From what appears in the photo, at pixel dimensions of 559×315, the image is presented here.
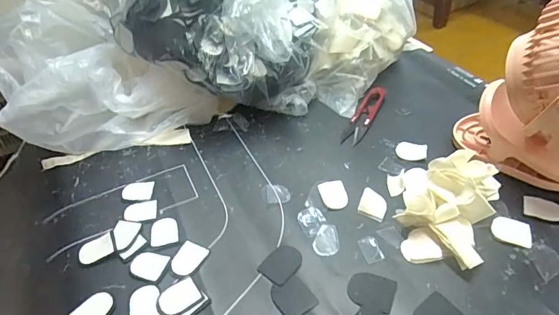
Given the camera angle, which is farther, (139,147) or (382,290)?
(139,147)

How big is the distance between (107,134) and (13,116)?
0.288ft

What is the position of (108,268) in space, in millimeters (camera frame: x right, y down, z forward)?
(-146, 94, 351)

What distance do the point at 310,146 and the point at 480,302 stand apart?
8.67 inches

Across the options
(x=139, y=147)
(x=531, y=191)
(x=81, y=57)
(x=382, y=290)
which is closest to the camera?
(x=382, y=290)

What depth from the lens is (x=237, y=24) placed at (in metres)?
0.425

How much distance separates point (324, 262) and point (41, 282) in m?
0.253

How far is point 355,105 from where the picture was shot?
0.481m

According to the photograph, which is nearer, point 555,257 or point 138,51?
point 555,257

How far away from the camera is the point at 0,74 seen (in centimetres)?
41.1

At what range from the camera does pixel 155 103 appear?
46.5cm

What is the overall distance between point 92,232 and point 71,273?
4.0cm

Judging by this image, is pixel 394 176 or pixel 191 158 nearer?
pixel 394 176

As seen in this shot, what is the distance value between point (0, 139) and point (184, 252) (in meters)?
1.289

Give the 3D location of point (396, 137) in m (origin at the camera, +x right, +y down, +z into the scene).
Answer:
(0.125, -0.022, 0.442)

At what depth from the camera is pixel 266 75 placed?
1.508 feet

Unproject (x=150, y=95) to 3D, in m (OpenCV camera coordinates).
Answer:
(-0.145, -0.070, 0.464)

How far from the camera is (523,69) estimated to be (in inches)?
13.07

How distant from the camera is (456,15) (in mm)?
1915

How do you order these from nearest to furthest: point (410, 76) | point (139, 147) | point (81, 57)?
1. point (81, 57)
2. point (139, 147)
3. point (410, 76)

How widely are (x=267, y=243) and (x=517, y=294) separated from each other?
0.195 m

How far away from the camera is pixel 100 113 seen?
44.9 centimetres

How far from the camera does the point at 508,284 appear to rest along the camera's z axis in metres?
0.310
